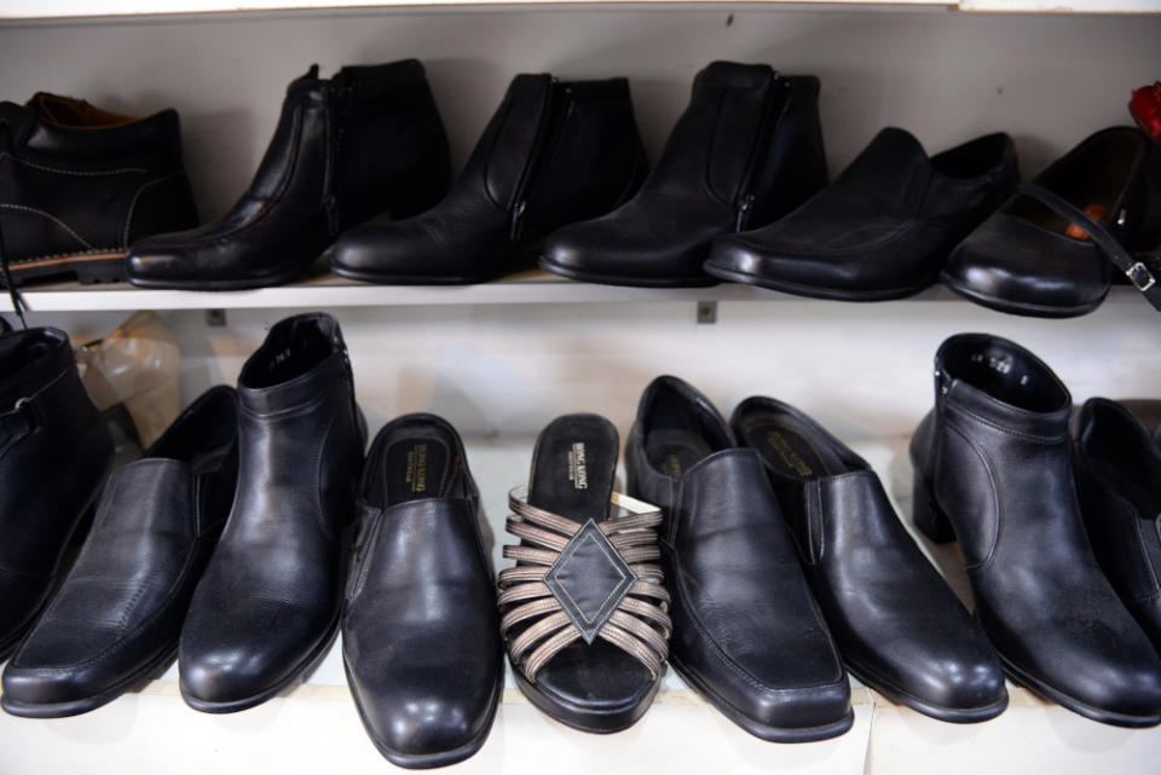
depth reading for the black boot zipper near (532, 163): 615 mm.
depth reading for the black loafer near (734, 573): 527 mm.
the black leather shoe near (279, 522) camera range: 550 mm.
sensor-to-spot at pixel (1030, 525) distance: 540 mm.
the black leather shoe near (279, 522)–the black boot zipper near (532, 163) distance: 282 mm.
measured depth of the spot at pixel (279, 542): 546 mm.
